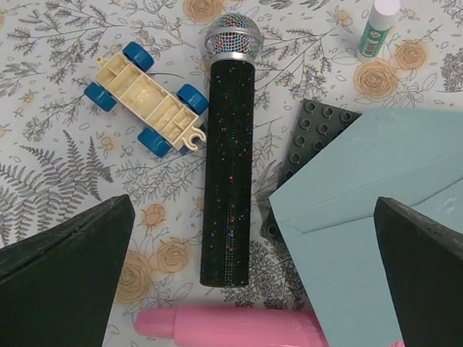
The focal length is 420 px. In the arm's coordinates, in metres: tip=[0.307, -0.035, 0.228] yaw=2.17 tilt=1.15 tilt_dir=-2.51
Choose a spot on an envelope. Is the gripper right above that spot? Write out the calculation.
Envelope: at (431, 158)
Spot straight below the gripper: (270, 246)
Offset right in the picture ≈ 0.134 m
Offset up in the picture ≈ 0.070 m
Picture right, in the arm's axes = (cos(yaw), sin(yaw)) = (cos(2.17), sin(2.17)) = (-0.564, 0.826)
Picture up, in the arm's axes = (-sin(yaw), cos(yaw)) = (-0.826, -0.564)
Move = offset right * picture right + offset up * picture up = 0.134 * (-0.564, 0.826) + 0.070 * (-0.826, -0.564) = (-0.133, 0.071) m
New position = tip + move = (0.307, -0.035) + (-0.133, 0.071) = (0.174, 0.036) m
Distance to move = sqrt((-0.133)^2 + 0.071^2) = 0.151 m
Lined up (within 0.02 m)? 0.151 >= 0.02, so no
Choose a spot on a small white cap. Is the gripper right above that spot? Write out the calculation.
Small white cap: at (387, 3)
Spot straight below the gripper: (270, 246)
Offset right in the picture ≈ 0.091 m
Offset up in the picture ≈ 0.173 m
Picture right, in the arm's axes = (cos(yaw), sin(yaw)) = (cos(2.17), sin(2.17)) = (-0.564, 0.826)
Picture up, in the arm's axes = (-sin(yaw), cos(yaw)) = (-0.826, -0.564)
Move = offset right * picture right + offset up * picture up = 0.091 * (-0.564, 0.826) + 0.173 * (-0.826, -0.564) = (-0.194, -0.022) m
New position = tip + move = (0.307, -0.035) + (-0.194, -0.022) = (0.113, -0.057) m
Distance to move = sqrt((-0.194)^2 + (-0.022)^2) = 0.195 m
Lined up (within 0.02 m)? 0.195 >= 0.02, so no
